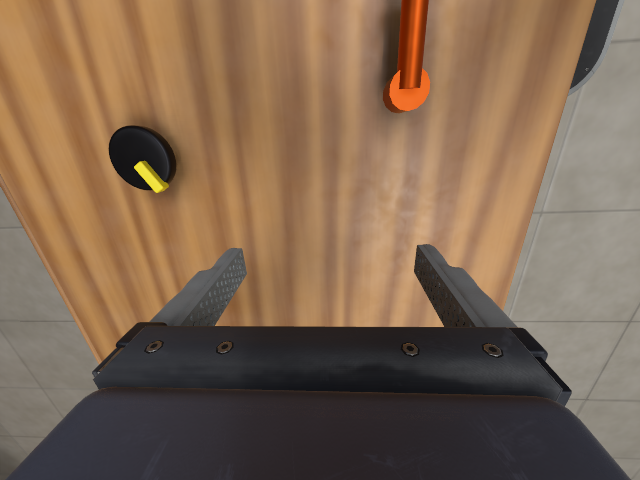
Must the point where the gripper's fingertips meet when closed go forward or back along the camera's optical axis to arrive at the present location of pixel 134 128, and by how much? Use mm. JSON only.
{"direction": "forward", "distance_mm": 93}

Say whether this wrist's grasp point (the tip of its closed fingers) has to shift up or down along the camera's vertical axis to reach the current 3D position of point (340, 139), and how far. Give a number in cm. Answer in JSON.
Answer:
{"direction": "up", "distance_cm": 12.7}

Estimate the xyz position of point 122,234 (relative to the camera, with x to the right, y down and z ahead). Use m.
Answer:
(-0.274, -0.008, 0.346)

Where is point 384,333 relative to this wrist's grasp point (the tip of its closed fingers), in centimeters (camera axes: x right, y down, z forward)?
(1.3, 1.4, -9.2)

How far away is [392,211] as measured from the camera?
312 millimetres

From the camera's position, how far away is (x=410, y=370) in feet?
0.197

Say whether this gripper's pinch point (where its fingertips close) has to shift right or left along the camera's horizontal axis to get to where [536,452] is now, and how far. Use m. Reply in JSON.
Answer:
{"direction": "right", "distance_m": 0.033}

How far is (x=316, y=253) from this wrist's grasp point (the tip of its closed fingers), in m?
0.178

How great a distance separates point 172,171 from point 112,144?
62 millimetres

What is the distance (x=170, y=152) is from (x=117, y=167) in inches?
2.44

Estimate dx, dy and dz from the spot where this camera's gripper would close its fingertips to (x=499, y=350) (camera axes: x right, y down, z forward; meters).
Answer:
(0.041, 0.015, -0.099)

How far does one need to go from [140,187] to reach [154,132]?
0.063 metres

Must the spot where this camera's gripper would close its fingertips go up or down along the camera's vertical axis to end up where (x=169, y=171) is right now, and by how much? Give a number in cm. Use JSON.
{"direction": "up", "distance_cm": 8.8}

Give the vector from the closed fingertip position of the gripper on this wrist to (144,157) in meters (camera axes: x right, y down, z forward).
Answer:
(-0.193, -0.101, 0.104)

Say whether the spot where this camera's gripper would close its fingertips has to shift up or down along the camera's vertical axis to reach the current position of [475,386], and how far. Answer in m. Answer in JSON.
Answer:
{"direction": "down", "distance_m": 0.020}

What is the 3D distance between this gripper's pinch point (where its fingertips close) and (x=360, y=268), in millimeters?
192

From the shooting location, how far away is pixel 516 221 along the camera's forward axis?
1.010 ft

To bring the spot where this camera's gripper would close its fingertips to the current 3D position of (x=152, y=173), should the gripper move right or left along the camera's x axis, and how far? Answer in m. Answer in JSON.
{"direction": "left", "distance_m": 0.185}

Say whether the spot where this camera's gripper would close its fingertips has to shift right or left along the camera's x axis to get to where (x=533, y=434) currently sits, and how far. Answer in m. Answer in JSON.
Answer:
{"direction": "right", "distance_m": 0.034}

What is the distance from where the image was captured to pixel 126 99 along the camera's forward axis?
0.278 m
